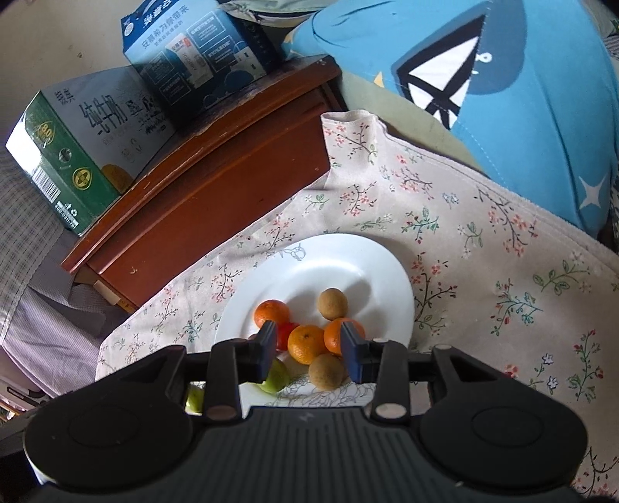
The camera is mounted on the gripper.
Depth reading at the spot at pixel x=132, y=253? I need it in cm.
Answer:
37.5 cm
Is the spot at pixel x=359, y=86 further away from the camera than the spot at pixel x=191, y=192?
Answer:
No
Kindly provide the distance between the spot at pixel x=191, y=192 and the spot at pixel x=132, y=253. I need it in cm.
Answer:
13.7 cm
